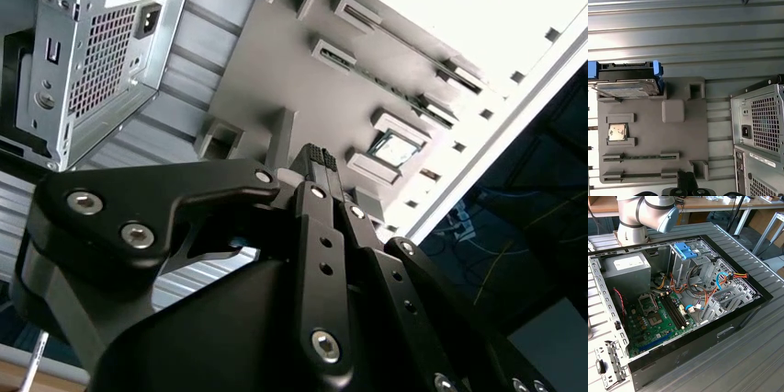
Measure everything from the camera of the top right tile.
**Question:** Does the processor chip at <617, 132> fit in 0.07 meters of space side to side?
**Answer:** yes

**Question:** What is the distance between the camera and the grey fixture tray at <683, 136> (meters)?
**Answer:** 0.360 meters

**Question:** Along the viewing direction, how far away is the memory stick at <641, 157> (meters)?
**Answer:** 0.345 meters

